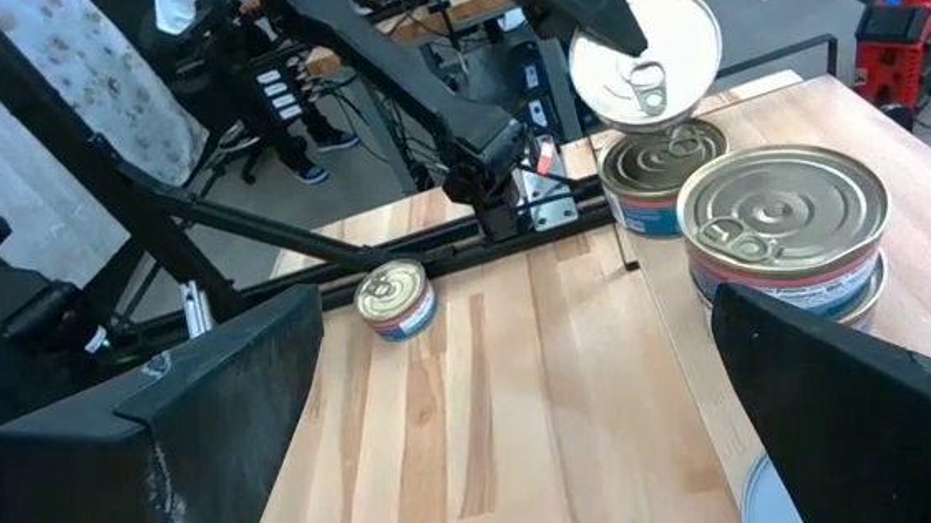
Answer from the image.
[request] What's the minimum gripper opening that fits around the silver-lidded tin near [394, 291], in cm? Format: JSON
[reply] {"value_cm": 7.9}
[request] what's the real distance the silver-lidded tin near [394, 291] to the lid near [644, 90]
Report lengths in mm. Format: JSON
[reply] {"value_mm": 365}
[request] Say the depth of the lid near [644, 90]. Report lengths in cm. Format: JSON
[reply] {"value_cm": 32.1}
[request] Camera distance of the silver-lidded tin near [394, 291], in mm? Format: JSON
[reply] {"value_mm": 591}
